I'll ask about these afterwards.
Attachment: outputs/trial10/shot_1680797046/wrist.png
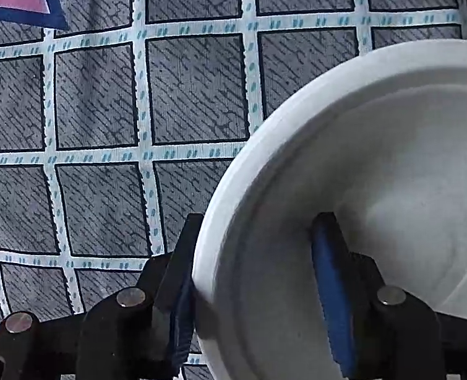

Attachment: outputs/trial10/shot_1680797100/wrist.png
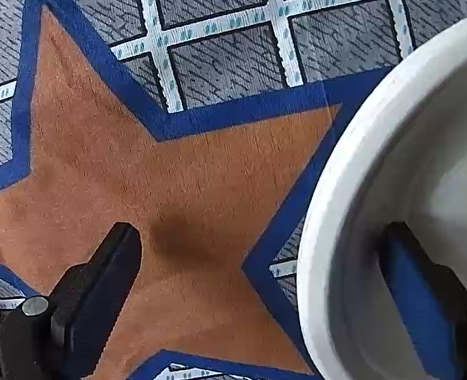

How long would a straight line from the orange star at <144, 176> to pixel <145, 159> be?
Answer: 0.7 inches
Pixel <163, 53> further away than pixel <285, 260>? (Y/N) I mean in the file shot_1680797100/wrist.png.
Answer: N
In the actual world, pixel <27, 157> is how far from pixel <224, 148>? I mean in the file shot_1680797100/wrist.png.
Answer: 8.5 inches
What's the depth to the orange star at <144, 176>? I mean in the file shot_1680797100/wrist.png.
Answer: 14.2 inches
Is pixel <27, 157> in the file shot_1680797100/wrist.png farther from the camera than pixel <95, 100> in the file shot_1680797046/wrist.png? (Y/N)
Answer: Y
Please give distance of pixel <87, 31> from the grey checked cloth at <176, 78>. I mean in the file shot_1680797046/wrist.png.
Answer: 1.6 inches
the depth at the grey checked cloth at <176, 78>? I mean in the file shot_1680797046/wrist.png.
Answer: 5.0 inches
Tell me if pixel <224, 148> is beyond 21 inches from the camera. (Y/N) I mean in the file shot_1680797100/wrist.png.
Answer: N
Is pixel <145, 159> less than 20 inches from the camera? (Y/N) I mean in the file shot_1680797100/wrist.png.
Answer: Y
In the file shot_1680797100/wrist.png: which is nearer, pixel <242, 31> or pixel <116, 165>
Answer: Pixel <242, 31>
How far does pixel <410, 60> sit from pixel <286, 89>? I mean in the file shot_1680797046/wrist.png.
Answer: 1.9 inches
